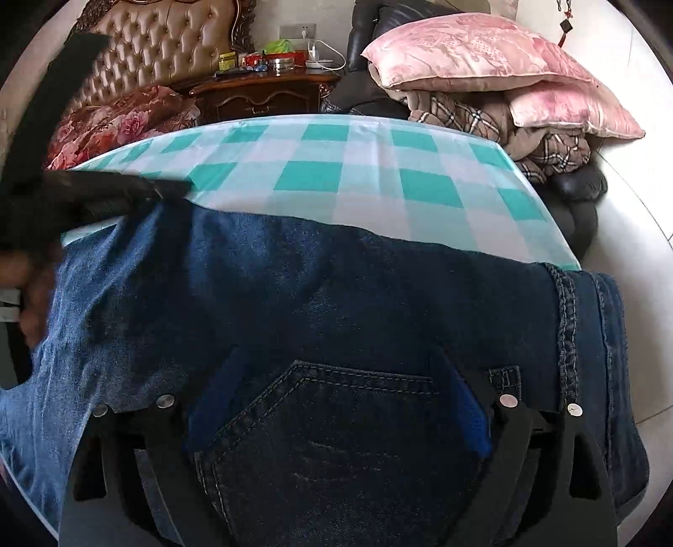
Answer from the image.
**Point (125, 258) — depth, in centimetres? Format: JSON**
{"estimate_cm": 13.1}

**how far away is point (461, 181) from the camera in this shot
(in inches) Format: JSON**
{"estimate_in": 8.9}

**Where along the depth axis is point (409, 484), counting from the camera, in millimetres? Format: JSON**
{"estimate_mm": 73}

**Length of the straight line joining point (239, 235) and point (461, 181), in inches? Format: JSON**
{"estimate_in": 8.3}

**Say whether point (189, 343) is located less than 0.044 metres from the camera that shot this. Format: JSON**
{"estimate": false}

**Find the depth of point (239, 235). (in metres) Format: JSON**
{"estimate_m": 0.144}

